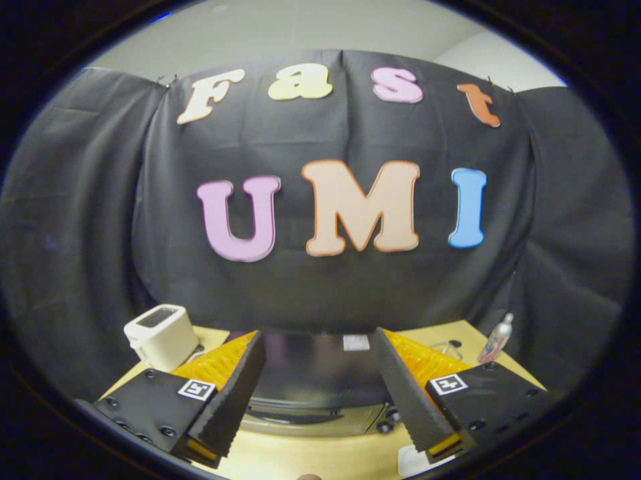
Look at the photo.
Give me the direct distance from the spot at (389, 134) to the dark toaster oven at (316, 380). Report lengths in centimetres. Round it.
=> 80
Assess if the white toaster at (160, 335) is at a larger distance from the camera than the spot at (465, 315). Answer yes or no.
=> No
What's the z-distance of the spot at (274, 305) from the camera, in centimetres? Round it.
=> 70
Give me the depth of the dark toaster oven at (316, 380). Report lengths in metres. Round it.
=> 0.41
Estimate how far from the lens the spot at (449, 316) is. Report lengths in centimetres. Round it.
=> 70
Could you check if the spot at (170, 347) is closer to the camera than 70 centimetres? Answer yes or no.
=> Yes
